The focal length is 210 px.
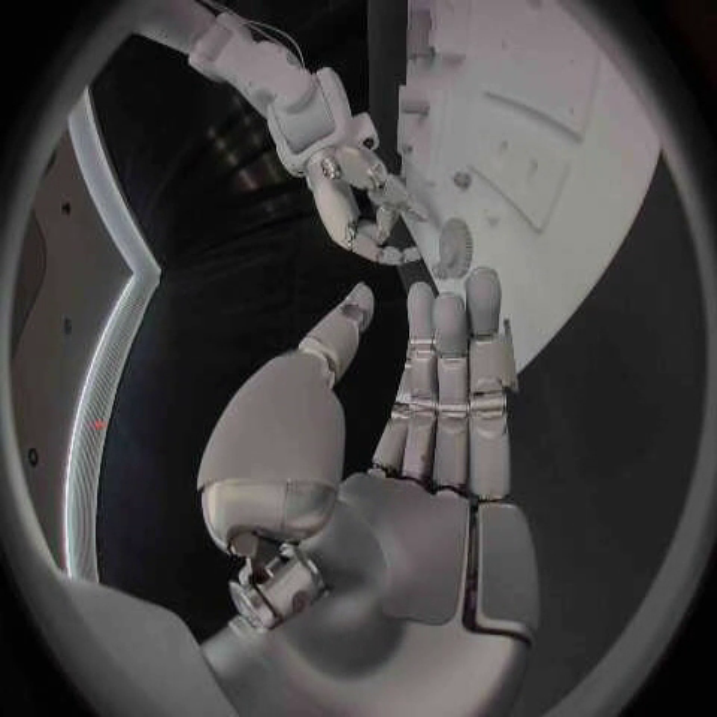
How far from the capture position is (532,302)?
138 millimetres

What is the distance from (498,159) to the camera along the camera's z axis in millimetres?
123

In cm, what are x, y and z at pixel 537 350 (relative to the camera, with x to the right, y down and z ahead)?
(15.8, -0.5, 14.3)

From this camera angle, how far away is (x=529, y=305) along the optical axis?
0.143 meters

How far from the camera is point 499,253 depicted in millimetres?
165

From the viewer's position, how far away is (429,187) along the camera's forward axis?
26.7cm

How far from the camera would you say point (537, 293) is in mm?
131

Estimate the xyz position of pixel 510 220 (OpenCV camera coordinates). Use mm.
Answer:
(136, -100, 140)

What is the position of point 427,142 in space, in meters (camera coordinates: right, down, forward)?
(0.093, -0.243, 0.216)

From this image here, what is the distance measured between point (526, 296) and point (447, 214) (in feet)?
0.508

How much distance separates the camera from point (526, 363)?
6.23 inches

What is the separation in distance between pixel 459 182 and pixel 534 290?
12.6 centimetres

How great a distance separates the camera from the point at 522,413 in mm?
172

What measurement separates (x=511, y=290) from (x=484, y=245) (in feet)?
0.175

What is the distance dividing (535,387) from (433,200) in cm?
25.2

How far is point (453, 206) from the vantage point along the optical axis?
0.733 ft
